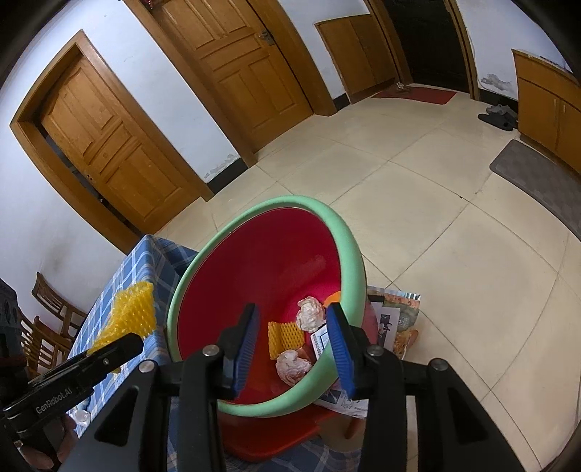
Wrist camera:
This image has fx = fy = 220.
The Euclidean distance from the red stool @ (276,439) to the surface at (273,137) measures 6.9 ft.
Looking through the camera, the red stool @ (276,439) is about 0.6 ft away.
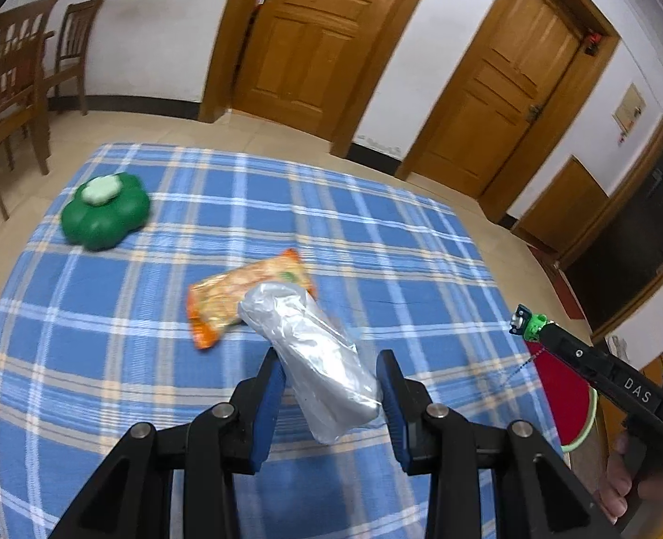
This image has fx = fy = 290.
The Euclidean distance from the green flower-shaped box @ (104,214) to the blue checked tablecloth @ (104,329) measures 0.3 ft.
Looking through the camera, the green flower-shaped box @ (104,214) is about 0.6 ft away.
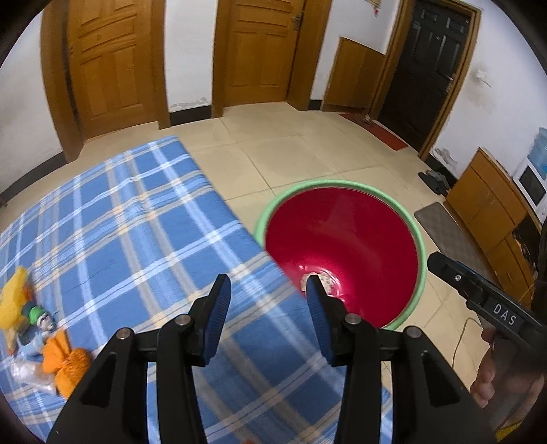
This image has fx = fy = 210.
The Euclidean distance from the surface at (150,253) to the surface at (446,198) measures 6.2 ft.
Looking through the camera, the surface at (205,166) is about 3.7 ft away.
